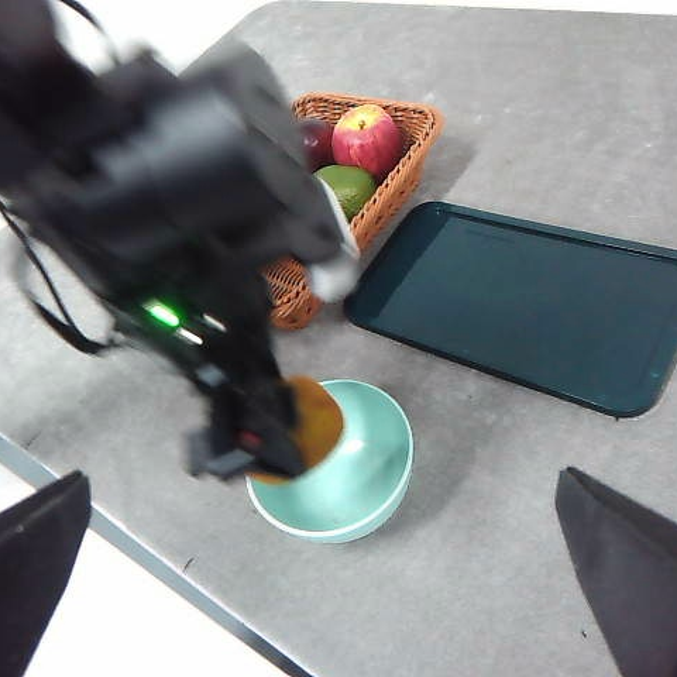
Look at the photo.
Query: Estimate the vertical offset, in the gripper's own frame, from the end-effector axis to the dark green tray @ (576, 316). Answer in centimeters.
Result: Go 9.8 centimeters down.
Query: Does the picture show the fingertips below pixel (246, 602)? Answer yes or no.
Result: No.
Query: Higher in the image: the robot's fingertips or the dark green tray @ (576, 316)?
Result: The dark green tray @ (576, 316) is higher in the image.
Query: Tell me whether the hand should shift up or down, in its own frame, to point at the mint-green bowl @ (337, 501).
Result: Move down.
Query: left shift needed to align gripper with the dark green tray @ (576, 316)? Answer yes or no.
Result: No.
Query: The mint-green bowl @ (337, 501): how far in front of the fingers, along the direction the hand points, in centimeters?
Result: 28.6 centimeters forward.
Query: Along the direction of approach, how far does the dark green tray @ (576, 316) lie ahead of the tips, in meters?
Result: The dark green tray @ (576, 316): 0.377 meters.
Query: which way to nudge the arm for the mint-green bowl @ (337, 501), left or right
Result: Right, no doubt.
